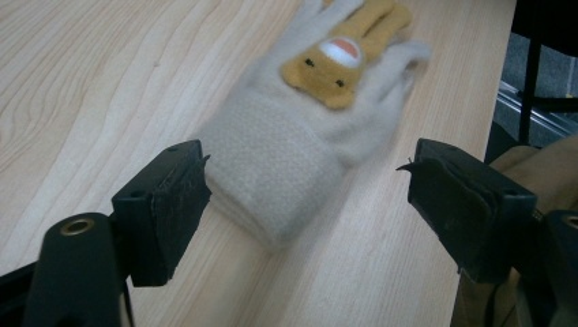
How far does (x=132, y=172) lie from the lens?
170 millimetres

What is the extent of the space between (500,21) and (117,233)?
1.109 feet

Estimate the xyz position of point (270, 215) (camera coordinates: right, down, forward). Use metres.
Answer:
(-0.009, 0.027, 0.150)

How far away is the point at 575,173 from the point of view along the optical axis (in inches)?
8.36

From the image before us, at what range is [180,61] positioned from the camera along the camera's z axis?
0.200m

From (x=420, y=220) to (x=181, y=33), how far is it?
0.207 meters

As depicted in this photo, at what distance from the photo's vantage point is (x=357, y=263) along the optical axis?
0.569 feet

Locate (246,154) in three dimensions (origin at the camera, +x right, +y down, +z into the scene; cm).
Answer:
(-2.2, -0.5, 15.1)

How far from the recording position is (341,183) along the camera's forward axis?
0.621 feet

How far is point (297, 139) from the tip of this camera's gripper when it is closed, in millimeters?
42

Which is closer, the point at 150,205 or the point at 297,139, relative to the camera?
the point at 150,205

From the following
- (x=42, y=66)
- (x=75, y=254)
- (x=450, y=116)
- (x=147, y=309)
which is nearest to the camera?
(x=75, y=254)

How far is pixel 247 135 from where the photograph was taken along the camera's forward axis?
153mm

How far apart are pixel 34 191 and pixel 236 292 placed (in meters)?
0.122

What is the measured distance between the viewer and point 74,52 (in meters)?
0.191

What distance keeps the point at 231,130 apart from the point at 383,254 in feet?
0.379

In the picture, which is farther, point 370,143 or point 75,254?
point 370,143

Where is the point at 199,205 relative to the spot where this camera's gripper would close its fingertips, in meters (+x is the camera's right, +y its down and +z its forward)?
(-0.034, 0.018, -0.011)

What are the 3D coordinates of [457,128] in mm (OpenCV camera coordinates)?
(125, -26, 218)

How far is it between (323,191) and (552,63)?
1.366 m

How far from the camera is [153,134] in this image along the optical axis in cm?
18.0

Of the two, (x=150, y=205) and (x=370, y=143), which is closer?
(x=150, y=205)

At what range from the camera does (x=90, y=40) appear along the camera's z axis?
0.196 meters

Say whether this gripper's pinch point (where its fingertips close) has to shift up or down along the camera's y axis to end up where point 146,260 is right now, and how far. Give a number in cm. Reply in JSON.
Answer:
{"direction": "down", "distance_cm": 2.9}

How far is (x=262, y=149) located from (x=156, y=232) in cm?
8.3

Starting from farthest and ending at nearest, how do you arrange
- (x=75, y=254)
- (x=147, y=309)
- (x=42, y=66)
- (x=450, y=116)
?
(x=450, y=116)
(x=42, y=66)
(x=147, y=309)
(x=75, y=254)

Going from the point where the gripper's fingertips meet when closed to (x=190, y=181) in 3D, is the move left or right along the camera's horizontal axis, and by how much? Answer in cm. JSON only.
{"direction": "left", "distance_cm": 3.5}
